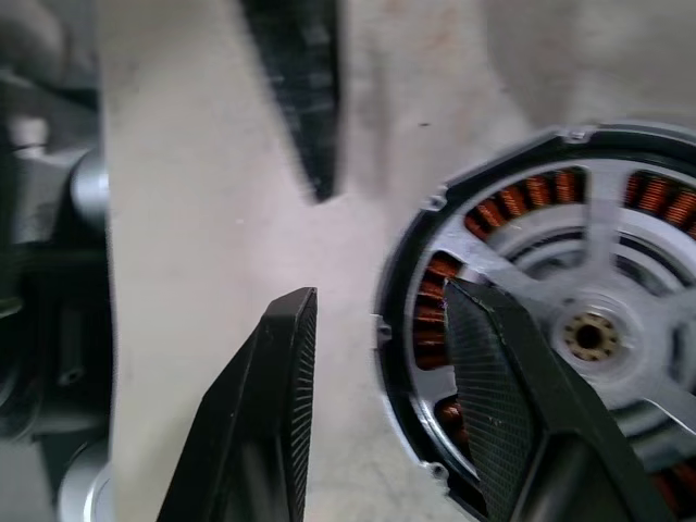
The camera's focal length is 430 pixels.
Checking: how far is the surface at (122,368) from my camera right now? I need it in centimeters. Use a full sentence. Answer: Relative to the camera, the surface at (122,368) sits at a depth of 20.5 cm.
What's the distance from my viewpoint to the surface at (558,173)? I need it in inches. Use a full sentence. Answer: From the lens, the surface at (558,173) is about 3.7 in away.
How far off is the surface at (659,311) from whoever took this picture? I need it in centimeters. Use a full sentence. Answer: From the lens, the surface at (659,311) is about 9.5 cm away.
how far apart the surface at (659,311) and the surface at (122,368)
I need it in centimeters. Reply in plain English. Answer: Straight-line distance, the surface at (659,311) to the surface at (122,368): 21.1 cm.
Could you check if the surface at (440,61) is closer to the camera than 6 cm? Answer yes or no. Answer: No.
